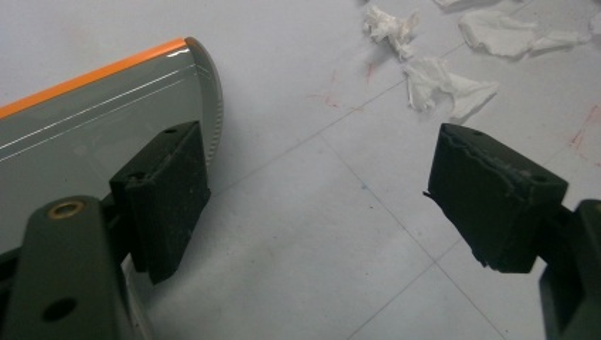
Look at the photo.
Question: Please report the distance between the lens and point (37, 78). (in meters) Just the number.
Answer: 0.201

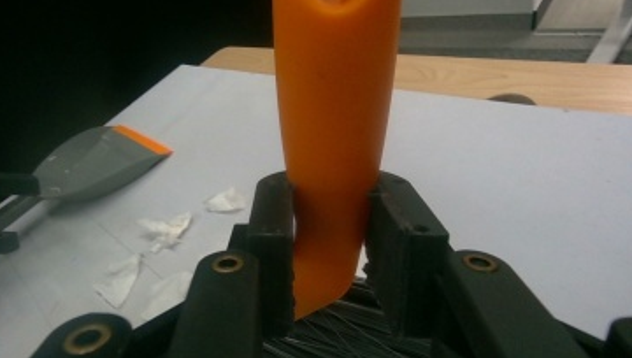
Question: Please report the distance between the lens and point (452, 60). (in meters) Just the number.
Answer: 0.462

